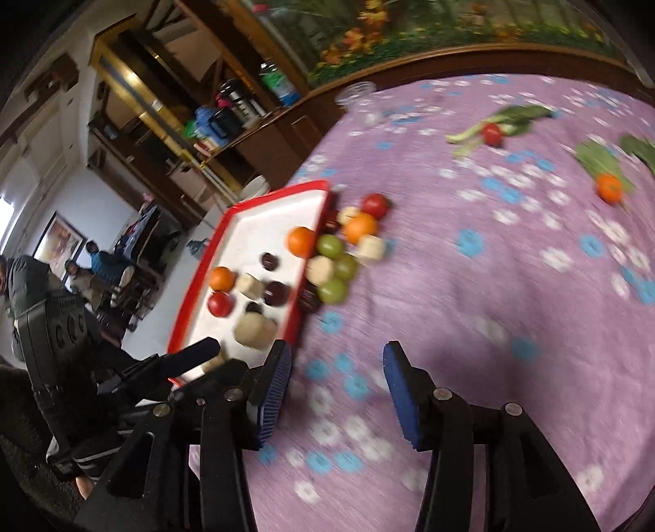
Which is closest to the camera between point column 466, row 276 and point column 226, row 397? point column 226, row 397
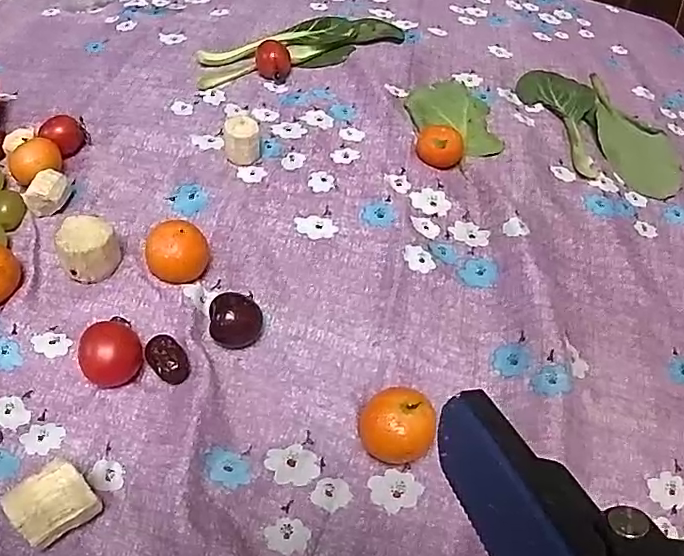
Which is closest to the camera between point column 525, row 530 and point column 90, row 482? point column 525, row 530
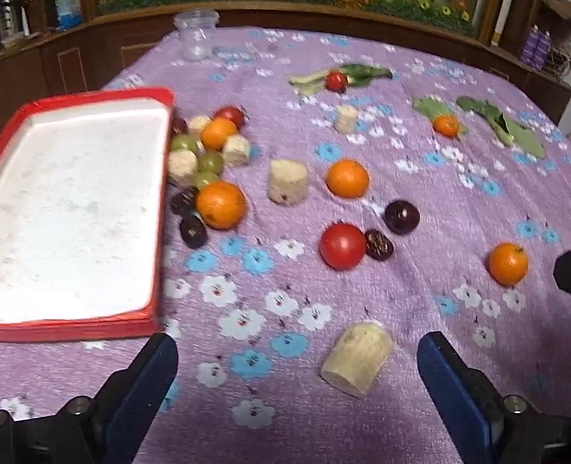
Which is closest to the camera between point column 425, row 74 and point column 252, row 159? point column 252, row 159
